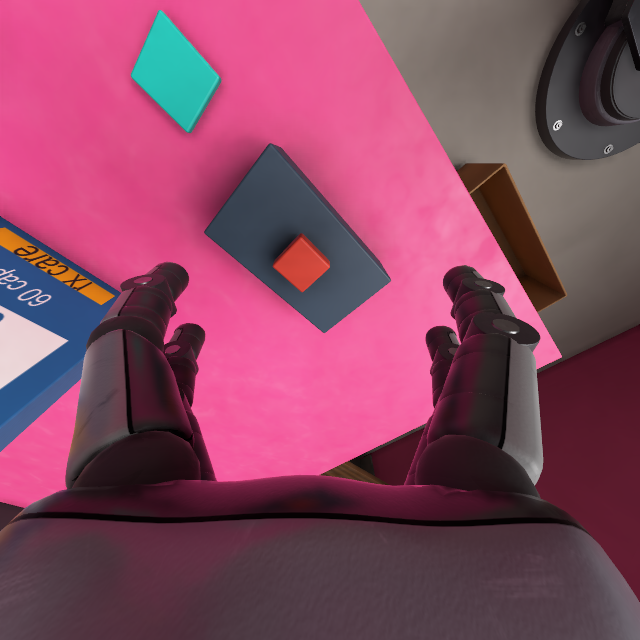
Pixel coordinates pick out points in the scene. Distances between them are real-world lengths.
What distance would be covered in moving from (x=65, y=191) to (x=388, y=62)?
316mm

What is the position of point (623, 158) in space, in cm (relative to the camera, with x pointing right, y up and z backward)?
(109.4, 58.2, -87.6)

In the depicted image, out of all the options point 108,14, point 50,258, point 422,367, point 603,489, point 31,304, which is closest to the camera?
point 108,14

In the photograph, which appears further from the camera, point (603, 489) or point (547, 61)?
point (603, 489)

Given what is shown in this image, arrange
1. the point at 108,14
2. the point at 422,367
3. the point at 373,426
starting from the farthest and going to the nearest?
the point at 373,426 > the point at 422,367 > the point at 108,14

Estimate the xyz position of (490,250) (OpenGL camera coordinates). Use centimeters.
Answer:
(19.0, 7.7, -27.1)

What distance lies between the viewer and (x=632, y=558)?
0.890 meters

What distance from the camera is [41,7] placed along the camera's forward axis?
6.88 inches

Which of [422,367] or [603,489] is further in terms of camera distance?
[603,489]

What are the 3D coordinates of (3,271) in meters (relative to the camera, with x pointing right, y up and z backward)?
(-0.291, 0.045, -0.223)

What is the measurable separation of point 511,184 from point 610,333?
1.229 meters

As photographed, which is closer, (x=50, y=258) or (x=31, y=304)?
(x=31, y=304)

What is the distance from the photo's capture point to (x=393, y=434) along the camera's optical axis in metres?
0.461

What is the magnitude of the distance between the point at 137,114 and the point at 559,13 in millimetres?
1188

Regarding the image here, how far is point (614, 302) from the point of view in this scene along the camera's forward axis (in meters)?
1.198

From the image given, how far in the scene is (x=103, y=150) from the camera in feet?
0.724

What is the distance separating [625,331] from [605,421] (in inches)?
20.51

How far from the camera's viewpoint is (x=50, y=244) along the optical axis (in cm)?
26.6

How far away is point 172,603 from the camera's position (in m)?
0.023

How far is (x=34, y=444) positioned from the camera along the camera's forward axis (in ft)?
1.564

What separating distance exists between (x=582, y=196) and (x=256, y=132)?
133.5cm

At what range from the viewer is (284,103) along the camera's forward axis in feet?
0.667

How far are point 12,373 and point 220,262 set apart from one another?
18.7cm
